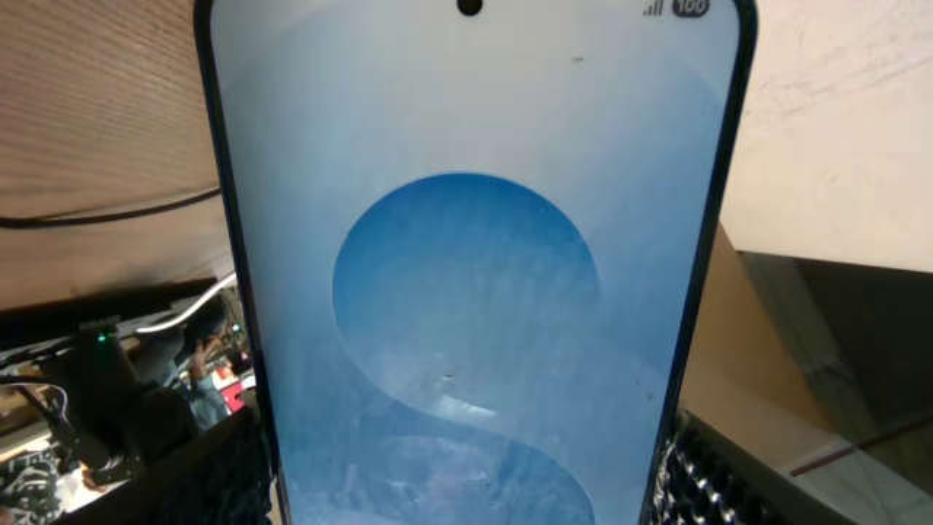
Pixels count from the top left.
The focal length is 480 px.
Query: Looking at this wrist-camera photo, should the end effector go up or down to be pointed right at the phone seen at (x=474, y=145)?
A: up
B: down
Result: A: up
Query: Where along the depth axis is the phone, counting from the camera?
A: 0.133 m
B: 0.020 m
C: 0.070 m
D: 0.037 m
Result: C: 0.070 m
